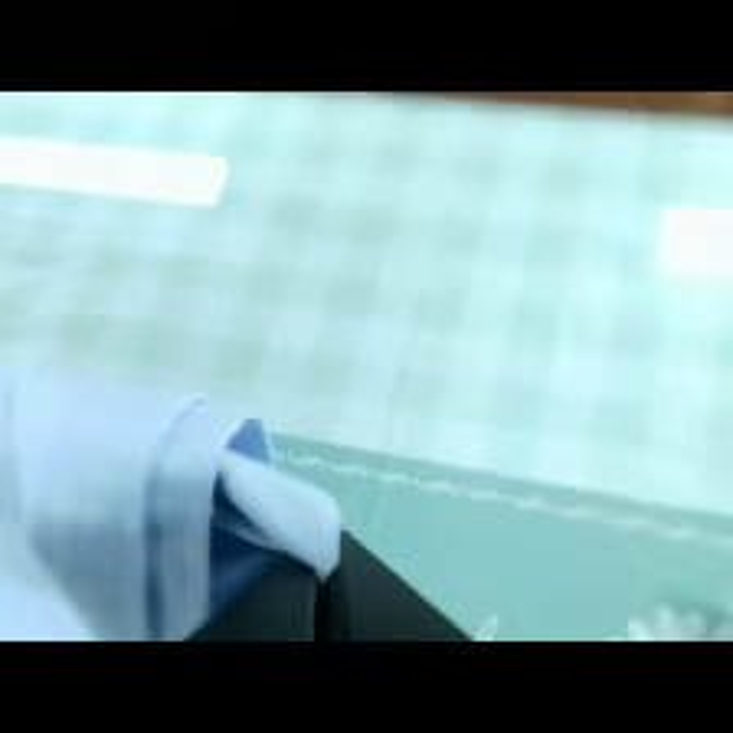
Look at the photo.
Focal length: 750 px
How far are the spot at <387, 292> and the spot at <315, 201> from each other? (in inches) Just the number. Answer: 5
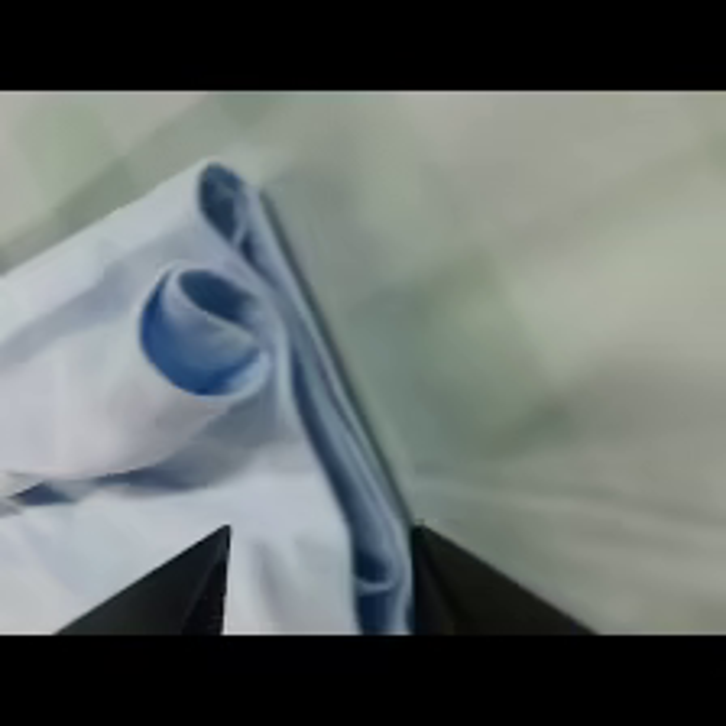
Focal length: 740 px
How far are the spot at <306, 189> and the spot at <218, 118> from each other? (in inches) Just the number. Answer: 1
